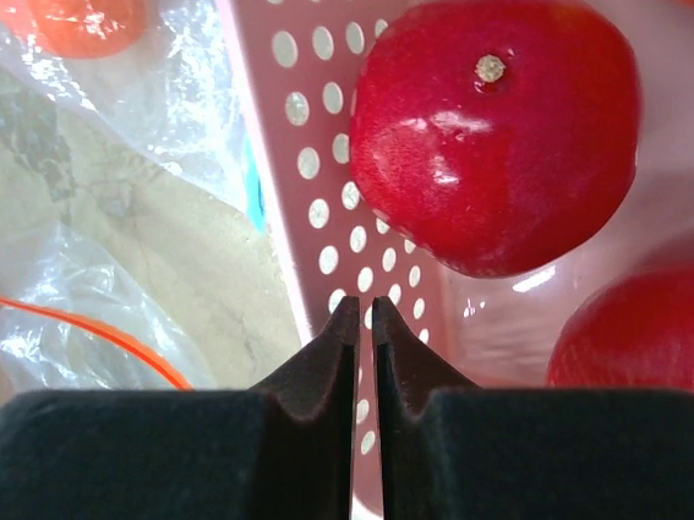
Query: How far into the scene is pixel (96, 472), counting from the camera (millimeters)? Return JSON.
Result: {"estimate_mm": 32}
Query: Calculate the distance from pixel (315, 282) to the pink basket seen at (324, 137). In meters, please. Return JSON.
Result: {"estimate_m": 0.042}
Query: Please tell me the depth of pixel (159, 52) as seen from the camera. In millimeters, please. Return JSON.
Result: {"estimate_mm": 203}
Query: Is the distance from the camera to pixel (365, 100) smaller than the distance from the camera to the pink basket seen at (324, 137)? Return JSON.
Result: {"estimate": true}
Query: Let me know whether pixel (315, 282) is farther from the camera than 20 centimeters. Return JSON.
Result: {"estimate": false}
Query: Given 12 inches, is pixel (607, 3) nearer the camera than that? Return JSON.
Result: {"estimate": true}
